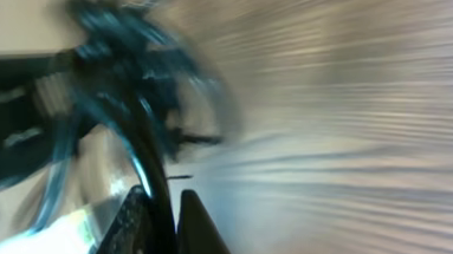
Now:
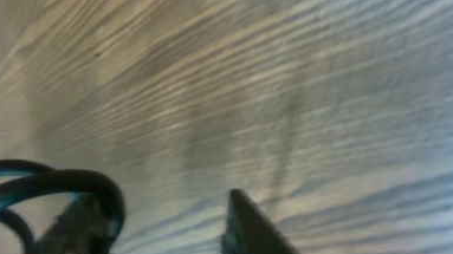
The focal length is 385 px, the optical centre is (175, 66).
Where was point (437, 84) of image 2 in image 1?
out of view
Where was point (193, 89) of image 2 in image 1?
[409, 20]
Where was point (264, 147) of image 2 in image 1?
out of view
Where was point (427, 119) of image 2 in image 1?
out of view
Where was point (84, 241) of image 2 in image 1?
on the gripper
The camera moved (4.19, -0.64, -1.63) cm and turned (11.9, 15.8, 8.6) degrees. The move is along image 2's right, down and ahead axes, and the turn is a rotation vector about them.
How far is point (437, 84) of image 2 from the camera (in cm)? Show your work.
In image 1: out of view, so can't triangulate
Depth by eye ≈ 12.8 cm
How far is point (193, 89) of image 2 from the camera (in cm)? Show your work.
In image 1: (409, 20)
Lens distortion: small
Corrected for the turn = (409, 20) rotated by (-11.9, -15.8, -8.6) degrees = (278, 78)
Disparity in x = 278 − 193 = 85 px
Pixels from centre = 278 − 175 = 103 px
Depth = (focal length × move right − pixels from centre × move ahead) ÷ disparity = (385 × 4.19 − 103 × (-1.63)) ÷ 85 = (1613.15 − (-167.89)) ÷ 85 = 1781.04 ÷ 85 = 21.0 cm
